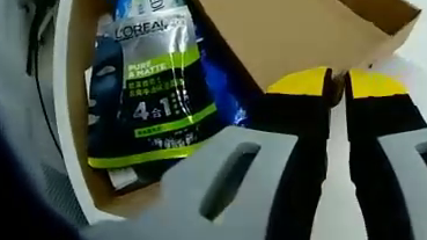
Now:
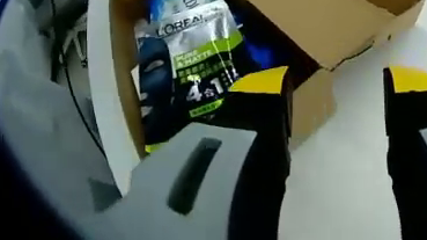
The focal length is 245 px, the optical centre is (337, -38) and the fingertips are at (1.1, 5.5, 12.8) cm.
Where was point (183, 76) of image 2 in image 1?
[132, 89]
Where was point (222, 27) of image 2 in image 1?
[181, 38]
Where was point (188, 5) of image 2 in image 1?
[153, 6]
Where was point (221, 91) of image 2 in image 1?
[169, 112]
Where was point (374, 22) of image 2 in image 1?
[361, 42]
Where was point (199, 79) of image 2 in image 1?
[148, 95]
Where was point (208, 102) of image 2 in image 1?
[155, 124]
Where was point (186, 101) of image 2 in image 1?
[133, 118]
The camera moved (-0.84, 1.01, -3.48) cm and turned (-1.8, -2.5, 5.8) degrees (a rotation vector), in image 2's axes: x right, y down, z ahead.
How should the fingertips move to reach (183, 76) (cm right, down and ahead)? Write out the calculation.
Same point in image 1: (132, 89)
Lens distortion: too large to triangulate
Estimated depth ≈ 16.4 cm
Right of the camera ≈ -13.3 cm
Down from the camera ≈ 9.9 cm
Offset = (right, down, depth) - fingertips = (-13.3, 9.9, 16.4) - (1.1, 5.5, 12.8) = (-14.4, 4.4, 3.6) cm
Between the fingers? no
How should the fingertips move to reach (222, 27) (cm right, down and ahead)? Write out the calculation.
Same point in image 1: (181, 38)
Lens distortion: too large to triangulate
Estimated depth ≈ 22.2 cm
Right of the camera ≈ -11.6 cm
Down from the camera ≈ 6.6 cm
Offset = (right, down, depth) - fingertips = (-11.6, 6.6, 22.2) - (1.1, 5.5, 12.8) = (-12.7, 1.1, 9.4) cm
Between the fingers? no
